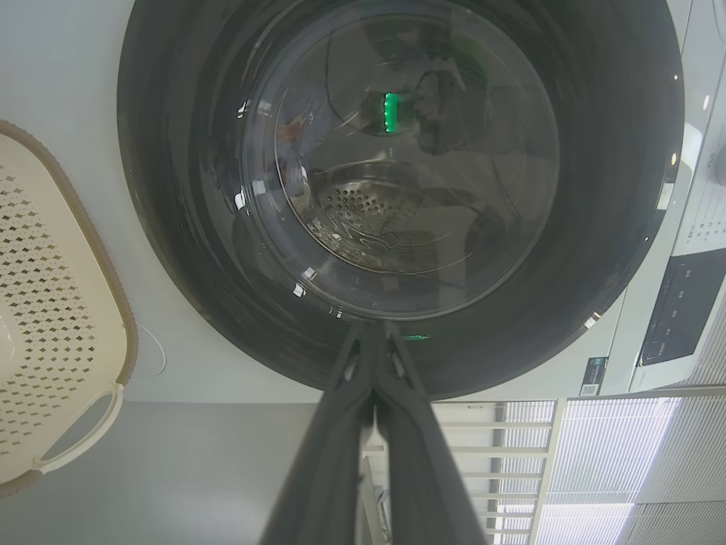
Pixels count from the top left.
Estimate the distance that separates the door located at <603, 226> and the point at <358, 230>. Answer in meters. Format: JSON
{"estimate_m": 0.236}
How far does the door located at <603, 226> lie from the point of view of this shot in meters? Format: JSON
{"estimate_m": 0.318}
camera distance: the point at <309, 266> less than the point at <238, 38>? Format: JSON
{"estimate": false}
What's the z-distance of the point at <566, 324> from the camera in meters? Format: JSON
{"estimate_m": 0.360}
Which of the two, the point at <654, 202> or the point at <358, 230>, is further from the camera? Format: JSON
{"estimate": "point at <358, 230>"}
